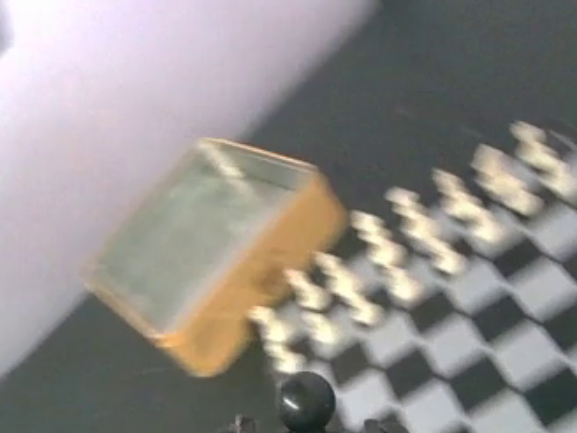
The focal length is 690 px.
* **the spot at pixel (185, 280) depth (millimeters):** 629
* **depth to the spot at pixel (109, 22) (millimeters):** 726
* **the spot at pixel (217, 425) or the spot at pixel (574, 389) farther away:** spot at pixel (217, 425)
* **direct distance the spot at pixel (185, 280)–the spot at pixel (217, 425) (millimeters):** 168
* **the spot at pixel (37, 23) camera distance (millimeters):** 688
